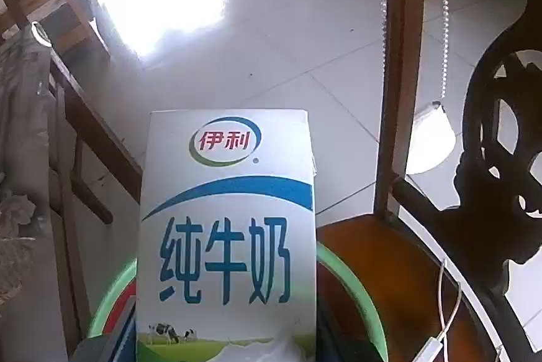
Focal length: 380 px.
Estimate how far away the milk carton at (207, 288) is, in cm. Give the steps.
True size ≈ 5.0 cm
Edges: (137, 288), (315, 289)
Size in the image = √((315 − 137)² + (289 − 288)²) = 178 px
Depth = focal length × true size ÷ size in the image = 380 × 5.0 ÷ 178 = 10.7 cm
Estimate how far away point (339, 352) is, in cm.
8.8
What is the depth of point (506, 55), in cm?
24.1
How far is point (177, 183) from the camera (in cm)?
11.2
